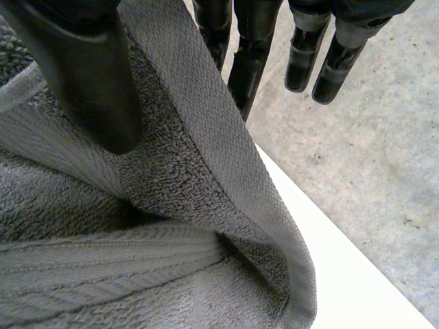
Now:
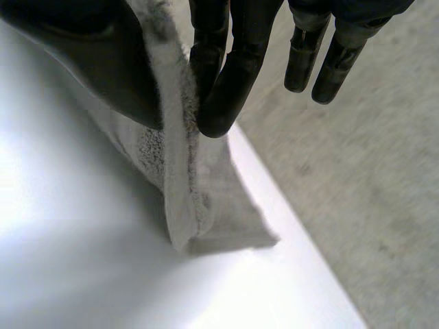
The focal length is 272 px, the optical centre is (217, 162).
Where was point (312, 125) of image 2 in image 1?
[317, 112]
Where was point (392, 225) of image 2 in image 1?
[412, 199]
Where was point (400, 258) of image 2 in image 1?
[426, 228]
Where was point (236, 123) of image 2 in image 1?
hidden
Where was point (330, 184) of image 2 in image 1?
[345, 168]
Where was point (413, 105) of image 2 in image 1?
[415, 80]
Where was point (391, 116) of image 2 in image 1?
[395, 94]
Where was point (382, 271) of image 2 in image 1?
[410, 242]
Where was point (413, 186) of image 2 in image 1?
[427, 158]
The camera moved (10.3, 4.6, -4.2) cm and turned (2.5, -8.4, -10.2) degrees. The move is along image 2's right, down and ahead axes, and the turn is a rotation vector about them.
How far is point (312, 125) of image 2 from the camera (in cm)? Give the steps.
Match in image 1: (317, 112)
Lens distortion: small
Corrected for the turn = (317, 112) rotated by (-2.5, 8.4, 10.2) degrees = (371, 144)
Disparity in x = 371 - 312 = 59 px
Pixels from centre = 371 - 217 = 154 px
Depth = (focal length × move right - pixels from centre × move ahead) / disparity = (272 × 10.3 - 154 × (-4.2)) / 59 = (2801.6 - (-646.8)) / 59 = 3448.4 / 59 = 58.4 cm
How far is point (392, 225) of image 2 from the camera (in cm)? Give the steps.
Match in image 1: (412, 199)
Lens distortion: small
Corrected for the turn = (412, 199) rotated by (-2.5, 8.4, 10.2) degrees = (470, 259)
Disparity in x = 470 - 392 = 78 px
Pixels from centre = 470 - 217 = 253 px
Depth = (focal length × move right - pixels from centre × move ahead) / disparity = (272 × 10.3 - 253 × (-4.2)) / 78 = (2801.6 - (-1062.6)) / 78 = 3864.2 / 78 = 49.5 cm
